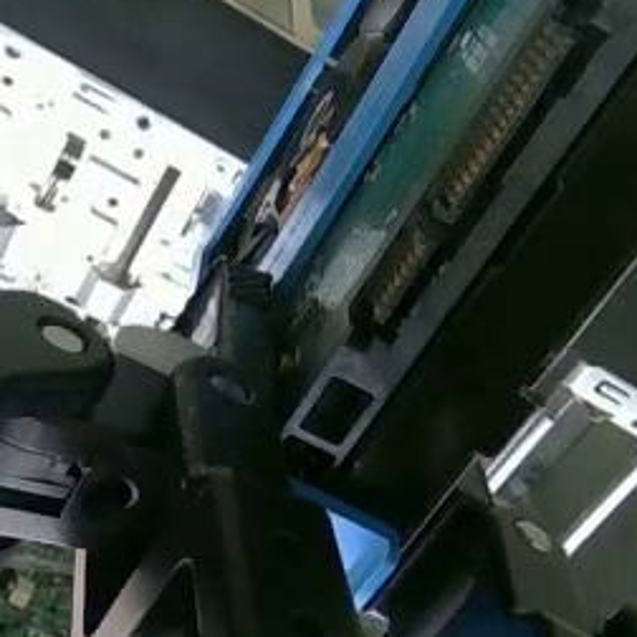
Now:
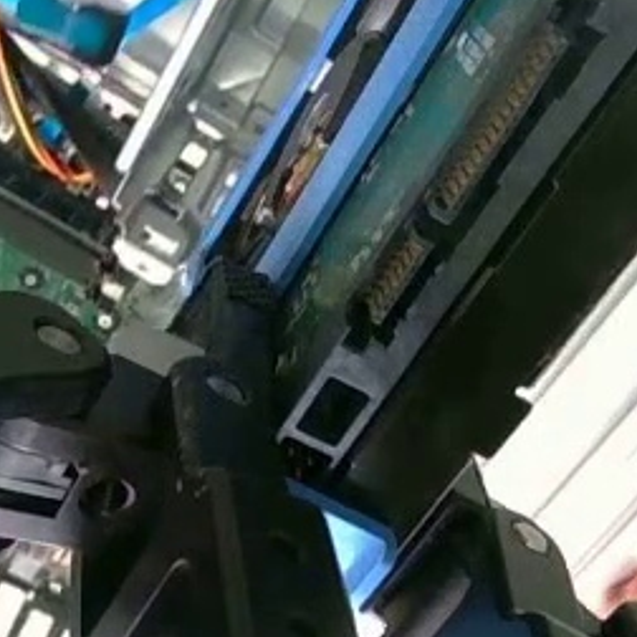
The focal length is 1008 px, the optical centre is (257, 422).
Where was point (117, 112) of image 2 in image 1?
hidden
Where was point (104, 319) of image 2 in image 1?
hidden
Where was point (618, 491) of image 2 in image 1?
out of view
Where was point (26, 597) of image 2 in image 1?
out of view
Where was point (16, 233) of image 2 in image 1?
hidden
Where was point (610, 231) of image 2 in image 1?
on the gripper
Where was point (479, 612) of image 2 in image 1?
on the gripper
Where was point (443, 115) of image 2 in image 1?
on the gripper
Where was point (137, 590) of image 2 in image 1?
on the gripper
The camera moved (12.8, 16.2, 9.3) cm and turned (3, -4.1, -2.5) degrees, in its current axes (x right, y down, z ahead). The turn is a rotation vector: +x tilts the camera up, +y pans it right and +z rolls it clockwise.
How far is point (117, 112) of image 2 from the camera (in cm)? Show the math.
Same point in image 1: hidden, so can't triangulate
Estimated depth ≈ 38.2 cm
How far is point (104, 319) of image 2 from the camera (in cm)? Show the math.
Same point in image 1: hidden, so can't triangulate
Estimated depth ≈ 46.3 cm
